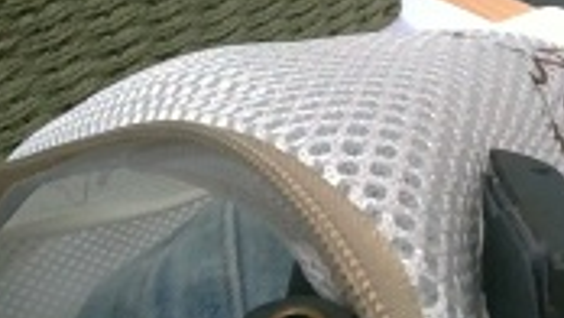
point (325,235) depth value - 8.4 centimetres
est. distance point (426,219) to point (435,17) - 37.4 centimetres
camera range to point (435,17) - 44.1 centimetres
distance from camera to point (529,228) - 8.0 centimetres
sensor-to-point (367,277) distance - 7.9 centimetres
